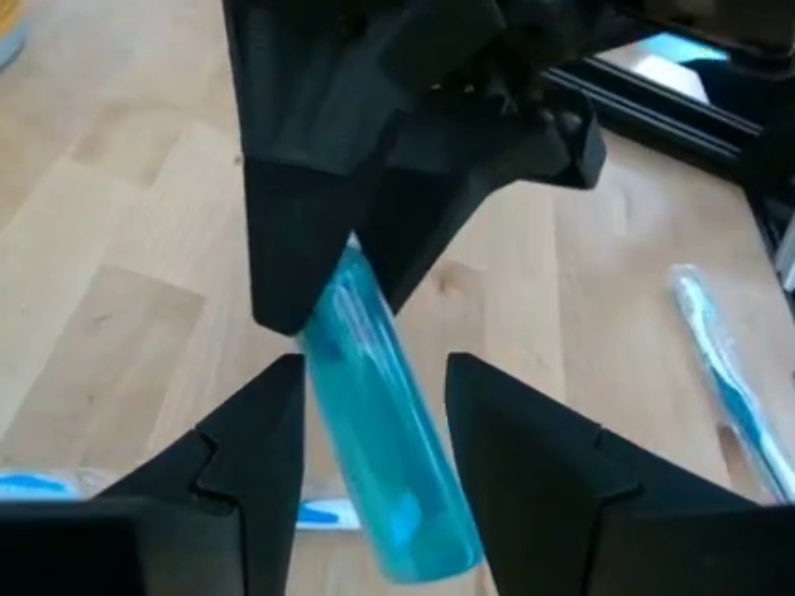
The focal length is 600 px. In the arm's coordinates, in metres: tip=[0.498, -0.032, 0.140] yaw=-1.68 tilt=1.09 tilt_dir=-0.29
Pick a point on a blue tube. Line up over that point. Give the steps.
Blue tube: pixel (400, 476)
Spot straight below the gripper: (347, 407)
Gap right in the picture ≈ 0.011 m
Gap up in the picture ≈ -0.012 m
Picture right, in the arm's axes = (cos(yaw), sin(yaw)) = (cos(-1.68), sin(-1.68)) = (-0.109, -0.994)
Picture up, in the arm's axes = (-sin(yaw), cos(yaw)) = (0.994, -0.109)
Move = gap right × picture right + gap up × picture up = 0.011 × (-0.109, -0.994) + (-0.012) × (0.994, -0.109) = (-0.013, -0.010) m
Target = tip + move = (0.498, -0.032) + (-0.013, -0.010) = (0.485, -0.042) m
Length of the move = √((-0.013)² + (-0.010)²) = 0.016 m
Lined up before moving (within 0.02 m)? 0.016 < 0.02, so yes
